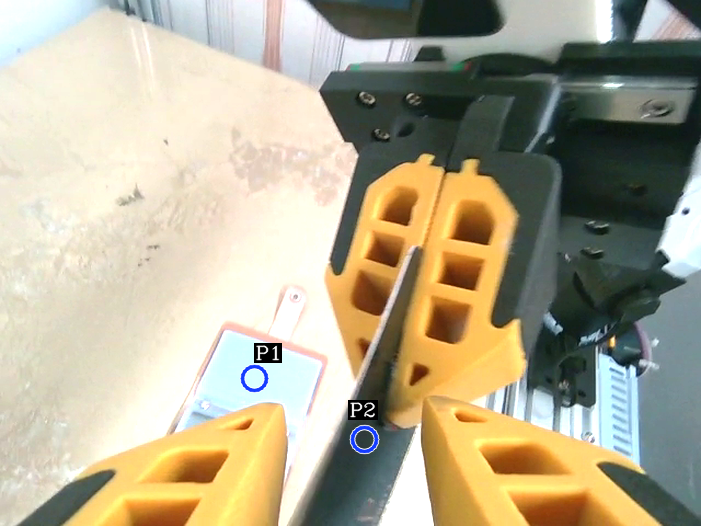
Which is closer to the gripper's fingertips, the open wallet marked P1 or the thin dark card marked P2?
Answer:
Of the open wallet marked P1 and the thin dark card marked P2, the manipulator's fingertips sit nearer to the thin dark card.
